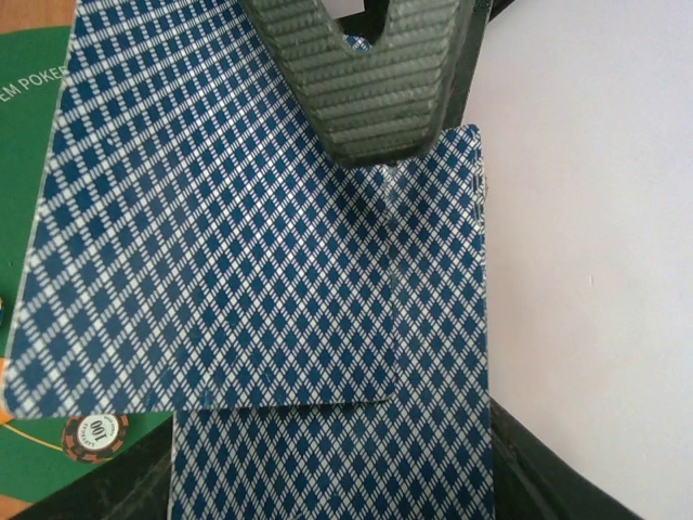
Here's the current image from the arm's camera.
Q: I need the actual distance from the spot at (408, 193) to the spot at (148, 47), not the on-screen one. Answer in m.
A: 0.05
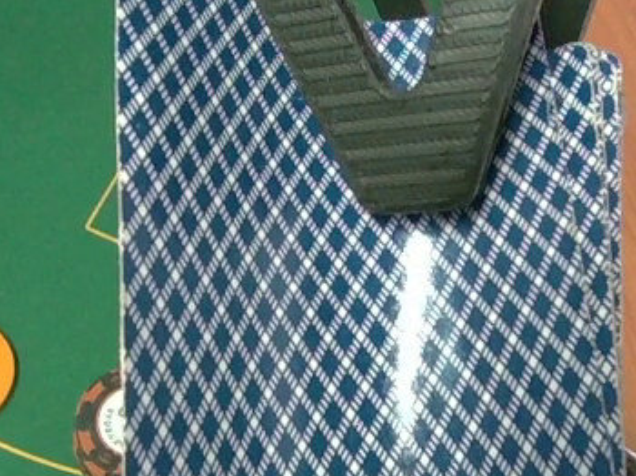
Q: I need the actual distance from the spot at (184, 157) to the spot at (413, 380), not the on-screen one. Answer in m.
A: 0.03
